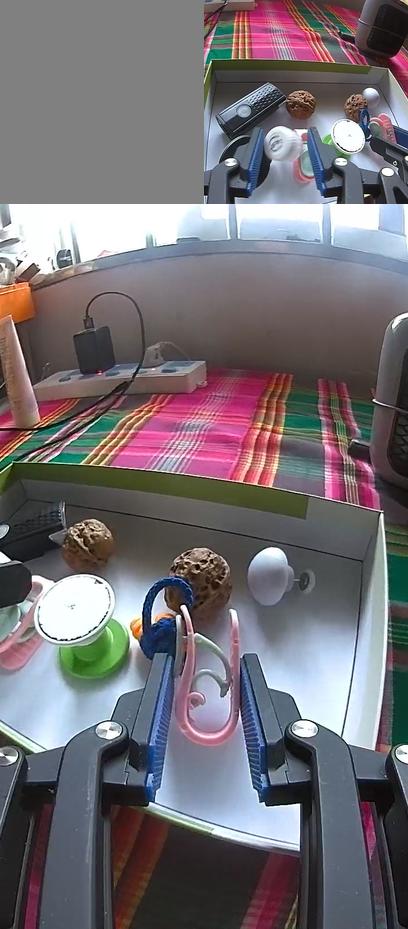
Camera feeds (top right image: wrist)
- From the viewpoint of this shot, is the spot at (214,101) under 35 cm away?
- yes
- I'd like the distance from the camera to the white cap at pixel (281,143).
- ~10.5 cm
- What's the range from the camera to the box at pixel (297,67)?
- ~17.7 cm
